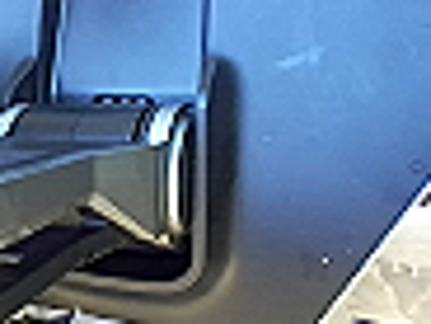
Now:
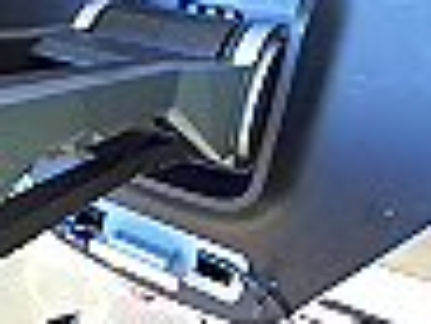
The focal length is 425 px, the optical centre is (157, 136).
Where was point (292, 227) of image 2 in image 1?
[241, 296]
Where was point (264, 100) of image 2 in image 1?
[185, 174]
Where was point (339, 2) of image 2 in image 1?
[232, 76]
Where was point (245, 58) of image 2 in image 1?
[158, 138]
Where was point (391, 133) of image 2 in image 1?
[306, 184]
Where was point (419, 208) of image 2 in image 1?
[349, 251]
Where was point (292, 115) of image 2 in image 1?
[215, 184]
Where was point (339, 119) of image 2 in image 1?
[258, 180]
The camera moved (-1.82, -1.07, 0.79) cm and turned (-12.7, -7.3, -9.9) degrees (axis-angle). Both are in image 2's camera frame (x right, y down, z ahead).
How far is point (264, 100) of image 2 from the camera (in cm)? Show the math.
Same point in image 1: (185, 174)
Lens distortion: small
Corrected for the turn = (185, 174) rotated by (12.7, 7.3, 9.9) degrees = (241, 89)
Shift in x = 241 - 264 = -23 px
Pixels from centre = 241 - 157 = 84 px
Depth = (focal length · move right - pixels from centre · move ahead) / shift = (425 · (-1.82) - 84 · 0.79) / (-23) = (-773.5 - 66.36) / (-23) = -839.86 / (-23) = 36.5 cm
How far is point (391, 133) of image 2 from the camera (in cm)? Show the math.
Same point in image 1: (306, 184)
Lens distortion: small
Corrected for the turn = (306, 184) rotated by (12.7, 7.3, 9.9) degrees = (366, 121)
Shift in x = 366 - 391 = -25 px
Pixels from centre = 366 - 157 = 209 px
Depth = (focal length · move right - pixels from centre · move ahead) / shift = (425 · (-1.82) - 209 · 0.79) / (-25) = (-773.5 - 165.11) / (-25) = -938.61 / (-25) = 37.5 cm
